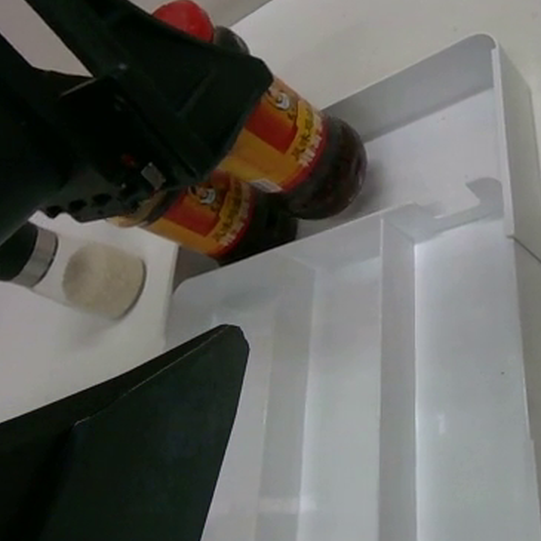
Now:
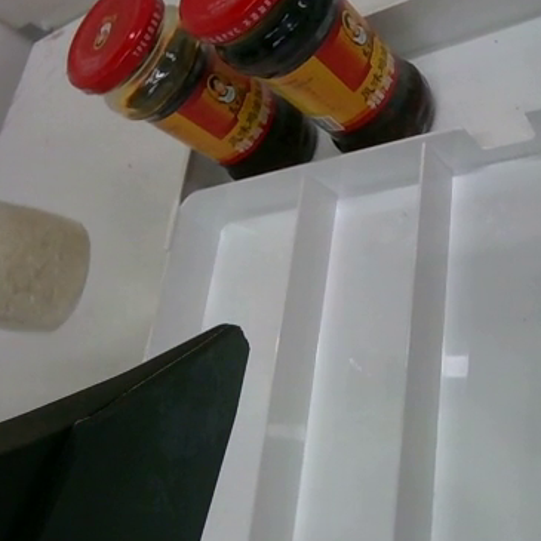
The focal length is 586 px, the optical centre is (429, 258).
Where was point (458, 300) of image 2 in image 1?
[426, 359]
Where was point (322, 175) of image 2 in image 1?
[299, 255]
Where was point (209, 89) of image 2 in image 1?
[191, 194]
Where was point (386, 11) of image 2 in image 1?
[344, 100]
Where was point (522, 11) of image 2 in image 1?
[462, 89]
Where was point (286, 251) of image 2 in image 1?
[272, 328]
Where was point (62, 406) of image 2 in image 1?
on the gripper
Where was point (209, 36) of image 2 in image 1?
hidden
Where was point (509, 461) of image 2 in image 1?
[482, 508]
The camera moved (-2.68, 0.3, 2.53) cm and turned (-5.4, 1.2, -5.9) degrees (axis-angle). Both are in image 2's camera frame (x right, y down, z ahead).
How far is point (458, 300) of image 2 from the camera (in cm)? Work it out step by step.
In image 1: (426, 359)
Lens distortion: small
Corrected for the turn = (426, 359) rotated by (5.4, -1.2, 5.9) degrees = (406, 302)
Parallax in x = 406 - 458 = -52 px
Pixels from centre = 406 - 429 = -23 px
Depth = (focal length · move right - pixels from centre · move ahead) / parallax = (586 · (-2.68) - (-23) · 2.53) / (-52) = (-1570.48 - (-58.19)) / (-52) = -1512.29 / (-52) = 29.1 cm
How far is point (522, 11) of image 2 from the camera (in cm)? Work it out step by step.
In image 1: (462, 89)
Lens distortion: small
Corrected for the turn = (462, 89) rotated by (5.4, -1.2, 5.9) degrees = (471, 32)
Parallax in x = 471 - 522 = -51 px
Pixels from centre = 471 - 429 = 42 px
Depth = (focal length · move right - pixels from centre · move ahead) / parallax = (586 · (-2.68) - 42 · 2.53) / (-51) = (-1570.48 - 106.26) / (-51) = -1676.74 / (-51) = 32.9 cm
